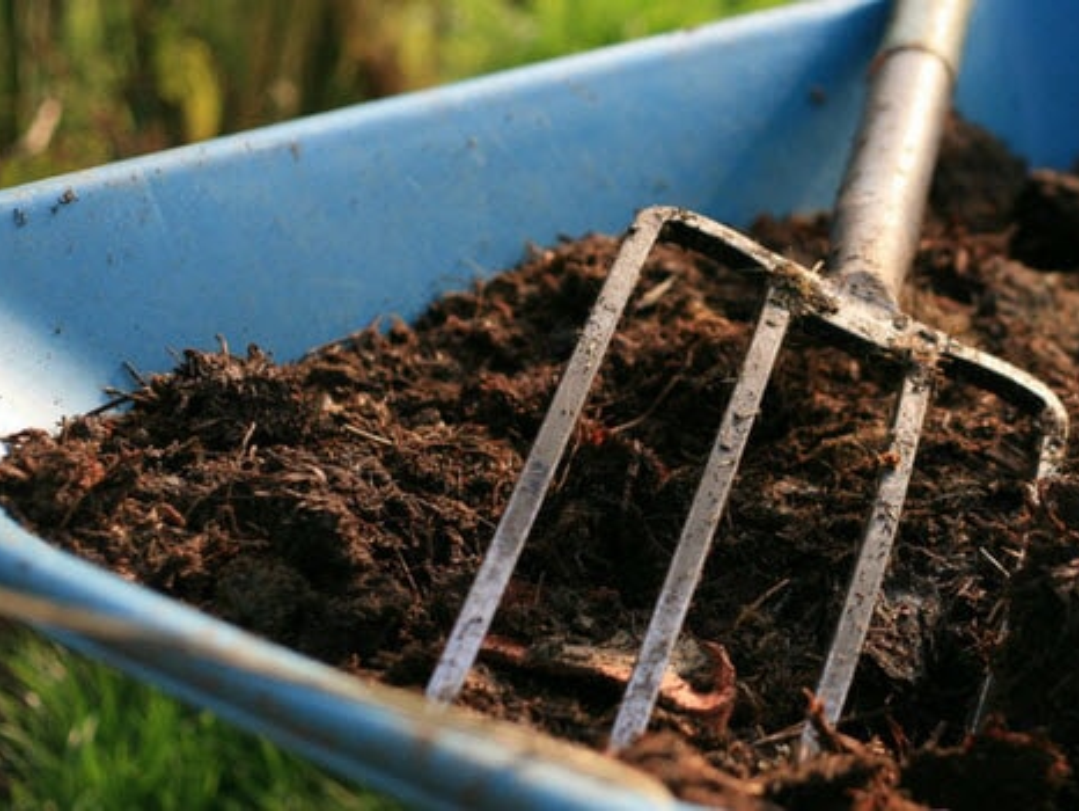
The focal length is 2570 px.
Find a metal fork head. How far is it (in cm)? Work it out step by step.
Location: (730, 448)
Edge pixels: (429, 684), (929, 327)
Span in pixels = sqrt((929 - 429)**2 + (684 - 327)**2) = 614 px
True span ~ 27.4 cm
Depth = focal length * true span / span in pixels = 2570 * 27.4 / 614 = 114.7 cm
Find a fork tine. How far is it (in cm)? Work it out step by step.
Location: (542, 459)
Edge pixels: (436, 700), (654, 209)
Span in pixels = sqrt((654 - 436)**2 + (700 - 209)**2) = 537 px
True span ~ 22.6 cm
Depth = focal length * true span / span in pixels = 2570 * 22.6 / 537 = 108.2 cm
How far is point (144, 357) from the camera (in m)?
1.209
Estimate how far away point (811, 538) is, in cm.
116.1
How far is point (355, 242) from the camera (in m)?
1.310
